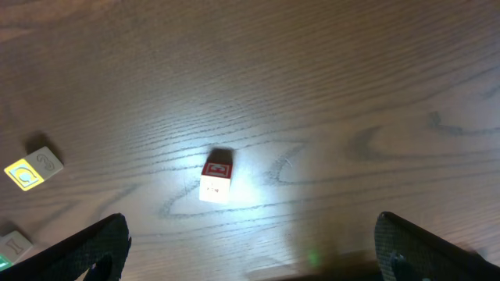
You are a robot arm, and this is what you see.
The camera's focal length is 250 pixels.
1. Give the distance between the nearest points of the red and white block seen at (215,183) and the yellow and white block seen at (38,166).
around 158 mm
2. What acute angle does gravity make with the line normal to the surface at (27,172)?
around 2°
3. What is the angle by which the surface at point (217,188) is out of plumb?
around 87°
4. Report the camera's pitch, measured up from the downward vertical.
around 23°
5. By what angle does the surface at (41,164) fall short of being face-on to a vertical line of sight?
around 88°
